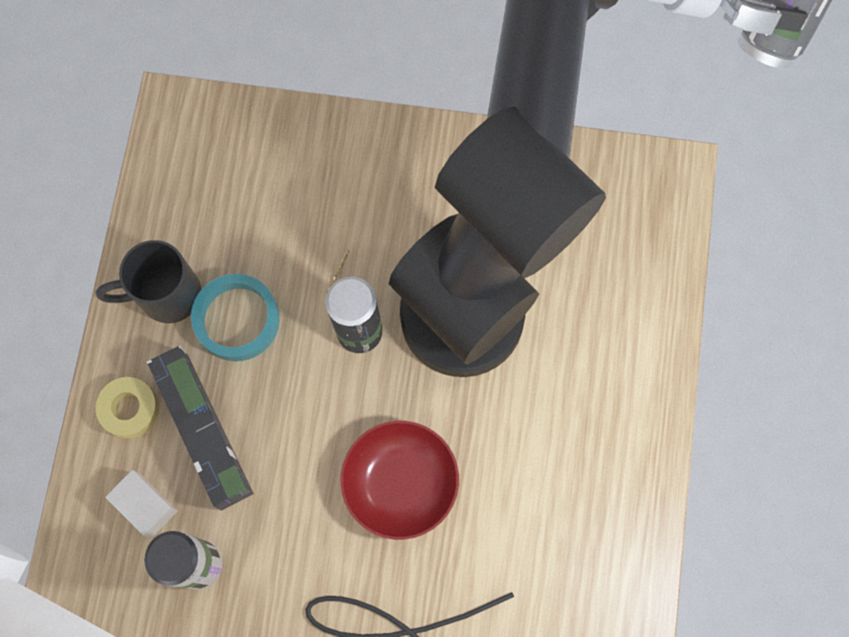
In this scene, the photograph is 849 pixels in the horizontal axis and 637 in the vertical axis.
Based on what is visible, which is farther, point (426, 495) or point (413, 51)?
point (413, 51)

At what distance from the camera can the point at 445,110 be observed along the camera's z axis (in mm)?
1374

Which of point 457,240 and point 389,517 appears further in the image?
point 389,517

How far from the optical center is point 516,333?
4.145 feet

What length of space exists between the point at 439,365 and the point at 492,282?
0.180 metres

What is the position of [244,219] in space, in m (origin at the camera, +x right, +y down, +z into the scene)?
(-0.214, -0.117, 1.342)

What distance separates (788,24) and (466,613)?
0.733m

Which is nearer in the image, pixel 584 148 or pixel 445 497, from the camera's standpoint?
pixel 445 497

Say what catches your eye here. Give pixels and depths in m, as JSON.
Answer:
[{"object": "box", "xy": [200, 428], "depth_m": 1.231}, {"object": "jar", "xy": [783, 41], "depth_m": 1.278}]

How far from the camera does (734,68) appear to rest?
95.31 inches

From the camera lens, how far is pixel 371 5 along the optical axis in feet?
8.124

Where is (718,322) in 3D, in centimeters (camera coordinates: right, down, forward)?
(59.1, 0.7, 227.7)

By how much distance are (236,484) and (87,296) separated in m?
1.225

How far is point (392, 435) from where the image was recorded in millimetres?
1255

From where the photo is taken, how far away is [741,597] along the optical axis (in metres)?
2.137

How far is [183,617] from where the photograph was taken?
122.4cm

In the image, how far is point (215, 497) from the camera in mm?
1211

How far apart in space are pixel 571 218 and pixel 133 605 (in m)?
0.640
